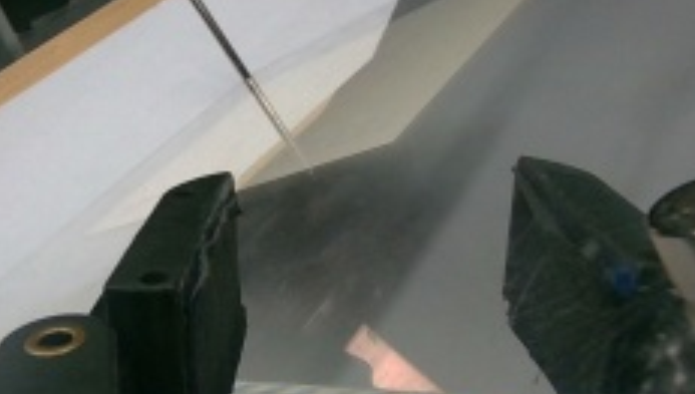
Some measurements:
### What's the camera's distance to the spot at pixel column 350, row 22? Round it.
around 46 centimeters

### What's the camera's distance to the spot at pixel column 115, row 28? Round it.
around 58 centimeters

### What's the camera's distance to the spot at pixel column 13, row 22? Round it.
around 232 centimeters

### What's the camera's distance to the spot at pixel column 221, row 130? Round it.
around 37 centimeters

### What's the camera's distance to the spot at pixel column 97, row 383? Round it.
around 7 centimeters

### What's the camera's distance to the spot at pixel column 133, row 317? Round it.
around 8 centimeters

